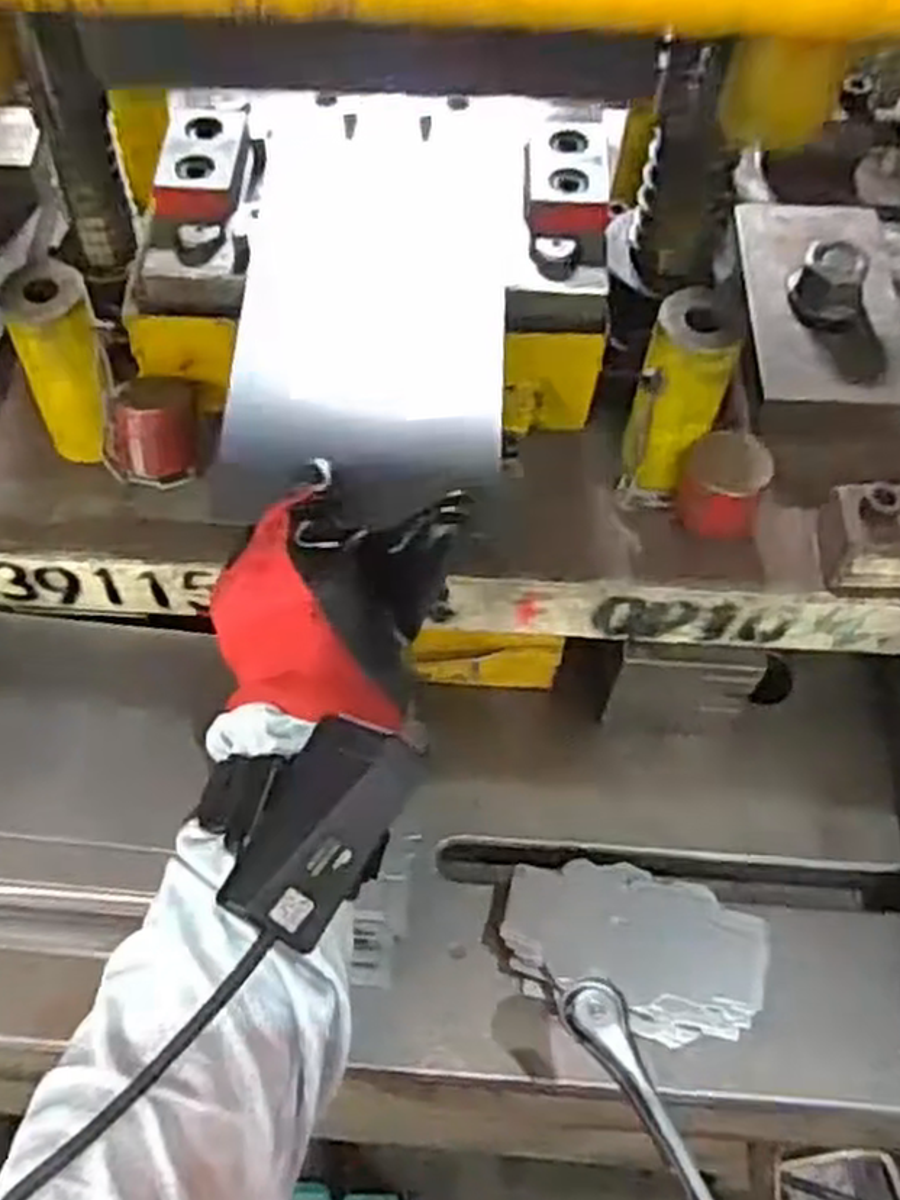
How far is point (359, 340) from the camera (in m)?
0.49
